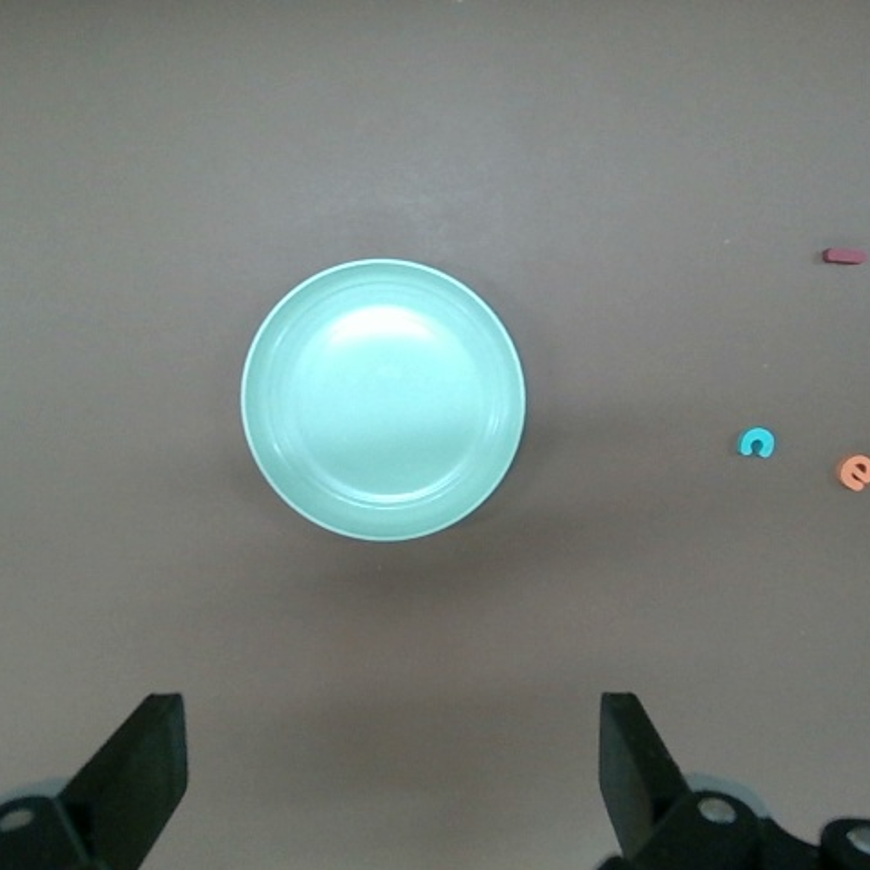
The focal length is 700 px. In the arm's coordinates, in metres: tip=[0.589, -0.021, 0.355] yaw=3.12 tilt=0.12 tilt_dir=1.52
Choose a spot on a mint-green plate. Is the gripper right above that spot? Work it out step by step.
Mint-green plate: at (383, 388)
Going straight down, the gripper lands at: (425, 427)
Offset right in the image ≈ -0.030 m
Offset up in the image ≈ 0.029 m
Image right, in the arm's axes = (cos(yaw), sin(yaw)) = (cos(3.12), sin(3.12)) = (-1.000, 0.022)
Image up, in the arm's axes = (-sin(yaw), cos(yaw)) = (-0.022, -1.000)
Move = offset right * image right + offset up * image up = -0.030 * (-1.000, 0.022) + 0.029 * (-0.022, -1.000) = (0.029, -0.030) m
Goal = tip + move = (0.589, -0.021) + (0.029, -0.030) = (0.618, -0.051) m
Length of the move = sqrt(0.029^2 + (-0.030)^2) = 0.042 m
Lined up (within 0.02 m)? 0.042 >= 0.02, so no
